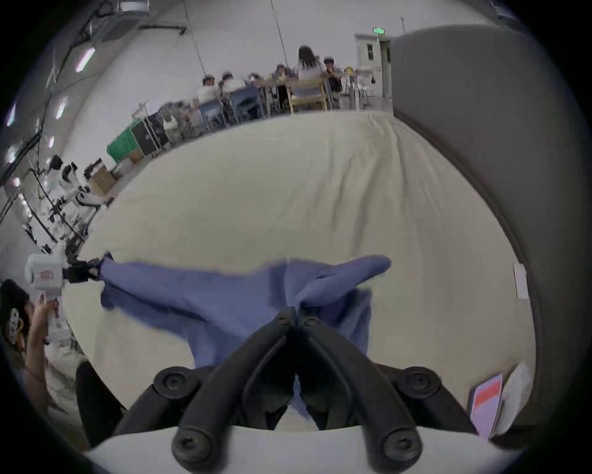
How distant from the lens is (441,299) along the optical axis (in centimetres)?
18.8

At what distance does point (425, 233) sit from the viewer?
0.263m

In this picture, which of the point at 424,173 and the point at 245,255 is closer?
the point at 245,255

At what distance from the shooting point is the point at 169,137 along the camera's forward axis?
2661 mm

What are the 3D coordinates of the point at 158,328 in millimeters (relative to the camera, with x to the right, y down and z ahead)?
(-246, 164, 223)

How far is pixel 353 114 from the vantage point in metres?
0.794

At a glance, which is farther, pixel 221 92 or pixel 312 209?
pixel 221 92

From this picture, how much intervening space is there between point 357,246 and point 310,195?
0.162 metres

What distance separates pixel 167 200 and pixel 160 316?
45.9cm

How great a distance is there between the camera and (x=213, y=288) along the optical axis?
0.195 meters

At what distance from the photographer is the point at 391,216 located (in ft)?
0.994

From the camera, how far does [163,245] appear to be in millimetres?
370

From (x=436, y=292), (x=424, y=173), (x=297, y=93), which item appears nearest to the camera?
(x=436, y=292)

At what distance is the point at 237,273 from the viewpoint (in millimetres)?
284

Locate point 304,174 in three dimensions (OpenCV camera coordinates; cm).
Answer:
(2.2, -16.4, 44.0)

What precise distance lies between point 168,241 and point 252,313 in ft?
1.169

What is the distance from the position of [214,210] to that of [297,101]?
2640 mm

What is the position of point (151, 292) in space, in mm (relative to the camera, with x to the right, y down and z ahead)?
(-264, 101, 239)

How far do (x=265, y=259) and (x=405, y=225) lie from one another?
10.20 inches

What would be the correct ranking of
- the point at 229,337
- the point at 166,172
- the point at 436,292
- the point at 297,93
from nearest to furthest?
the point at 229,337
the point at 436,292
the point at 166,172
the point at 297,93

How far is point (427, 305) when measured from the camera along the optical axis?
19.1 centimetres

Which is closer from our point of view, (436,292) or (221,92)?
(436,292)

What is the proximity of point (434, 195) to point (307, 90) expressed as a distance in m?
2.630
